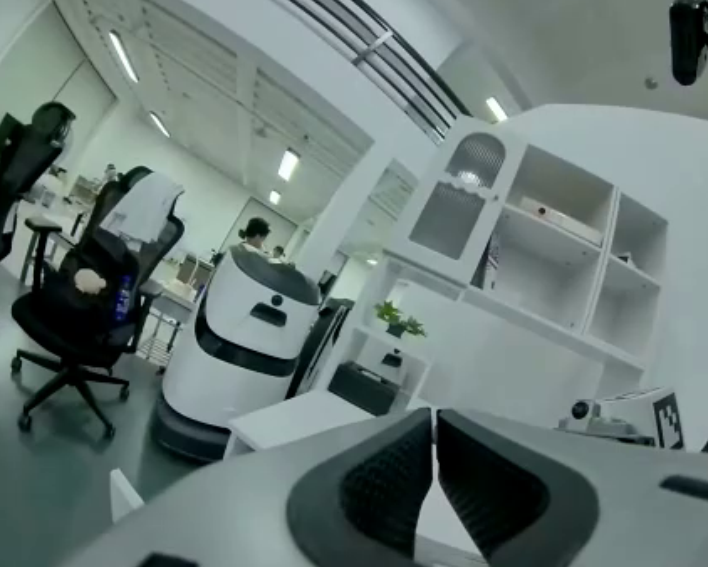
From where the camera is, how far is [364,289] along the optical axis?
80.9cm

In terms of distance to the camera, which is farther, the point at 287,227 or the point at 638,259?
the point at 287,227

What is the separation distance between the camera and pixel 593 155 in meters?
1.090

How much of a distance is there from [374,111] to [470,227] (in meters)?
1.894

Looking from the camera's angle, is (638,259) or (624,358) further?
(638,259)

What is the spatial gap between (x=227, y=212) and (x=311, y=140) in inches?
135.14

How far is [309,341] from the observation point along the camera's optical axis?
173.5cm

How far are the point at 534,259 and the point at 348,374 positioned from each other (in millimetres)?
850

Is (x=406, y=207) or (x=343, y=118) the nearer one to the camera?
(x=406, y=207)

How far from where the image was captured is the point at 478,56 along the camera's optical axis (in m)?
2.599

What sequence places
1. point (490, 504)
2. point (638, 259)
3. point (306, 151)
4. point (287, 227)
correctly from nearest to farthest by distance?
point (490, 504), point (638, 259), point (306, 151), point (287, 227)

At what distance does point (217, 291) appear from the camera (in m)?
1.148

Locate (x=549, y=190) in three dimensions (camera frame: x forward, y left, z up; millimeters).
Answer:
(824, -801, 414)

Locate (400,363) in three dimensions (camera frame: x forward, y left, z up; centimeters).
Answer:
(155.2, -27.9, -51.0)

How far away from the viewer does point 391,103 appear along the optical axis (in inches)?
81.63

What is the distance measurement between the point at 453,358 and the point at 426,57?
3.409 m

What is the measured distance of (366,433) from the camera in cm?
8.2

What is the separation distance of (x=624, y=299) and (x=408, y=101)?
2677 mm

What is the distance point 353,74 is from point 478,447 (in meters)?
2.639

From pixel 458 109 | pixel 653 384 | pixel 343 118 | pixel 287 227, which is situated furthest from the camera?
pixel 287 227

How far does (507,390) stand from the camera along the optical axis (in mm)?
1075

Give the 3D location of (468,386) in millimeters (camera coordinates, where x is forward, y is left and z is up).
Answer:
(1277, -633, -603)

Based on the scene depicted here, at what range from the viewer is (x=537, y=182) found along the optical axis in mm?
837
